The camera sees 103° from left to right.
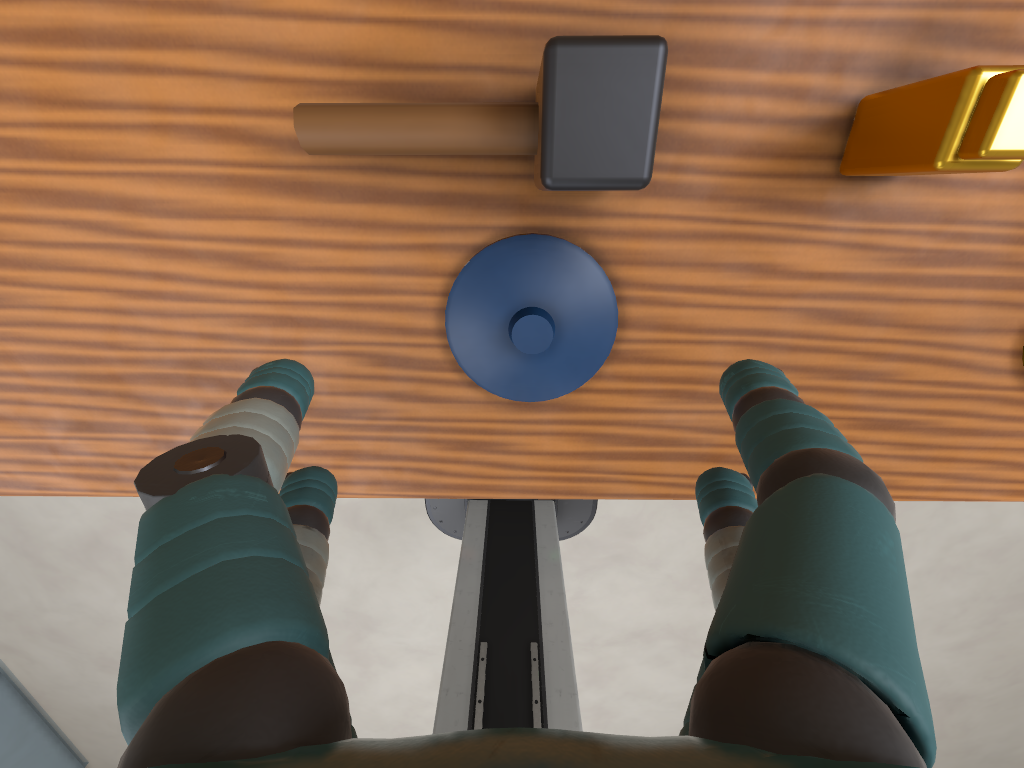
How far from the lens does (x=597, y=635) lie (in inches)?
64.02

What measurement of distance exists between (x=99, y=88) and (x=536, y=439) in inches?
12.14

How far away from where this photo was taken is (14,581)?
152.5 cm

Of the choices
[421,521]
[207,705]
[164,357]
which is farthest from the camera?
[421,521]

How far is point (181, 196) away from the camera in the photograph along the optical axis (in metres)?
0.230

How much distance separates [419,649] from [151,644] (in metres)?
1.974

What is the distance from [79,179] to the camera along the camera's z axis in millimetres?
226

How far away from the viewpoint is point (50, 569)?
149.6cm

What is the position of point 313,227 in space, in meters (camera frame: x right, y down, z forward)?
(-0.114, -0.090, 0.236)

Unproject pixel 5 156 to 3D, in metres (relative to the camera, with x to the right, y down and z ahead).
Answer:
(-0.274, -0.123, 0.222)

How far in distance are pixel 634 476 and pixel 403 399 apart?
0.179 metres

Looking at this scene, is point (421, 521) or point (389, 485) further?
point (421, 521)

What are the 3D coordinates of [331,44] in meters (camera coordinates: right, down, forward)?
(-0.088, -0.165, 0.200)

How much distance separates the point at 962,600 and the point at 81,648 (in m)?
3.457

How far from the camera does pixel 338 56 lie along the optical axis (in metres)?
0.202

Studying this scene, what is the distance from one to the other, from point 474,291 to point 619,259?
8.7 centimetres

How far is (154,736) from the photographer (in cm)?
3.4

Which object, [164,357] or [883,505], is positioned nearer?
[883,505]

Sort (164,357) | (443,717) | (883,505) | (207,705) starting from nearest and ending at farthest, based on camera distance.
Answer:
1. (207,705)
2. (883,505)
3. (164,357)
4. (443,717)

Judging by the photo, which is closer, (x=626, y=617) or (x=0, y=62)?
(x=0, y=62)

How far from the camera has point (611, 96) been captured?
15.0 cm

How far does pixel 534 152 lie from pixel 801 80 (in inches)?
5.61

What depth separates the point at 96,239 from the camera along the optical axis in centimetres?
24.0
